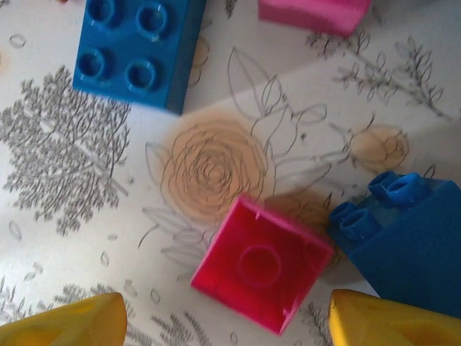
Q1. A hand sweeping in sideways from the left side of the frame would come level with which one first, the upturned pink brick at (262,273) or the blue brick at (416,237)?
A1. the upturned pink brick

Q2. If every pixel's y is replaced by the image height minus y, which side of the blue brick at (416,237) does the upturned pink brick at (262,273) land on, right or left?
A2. left

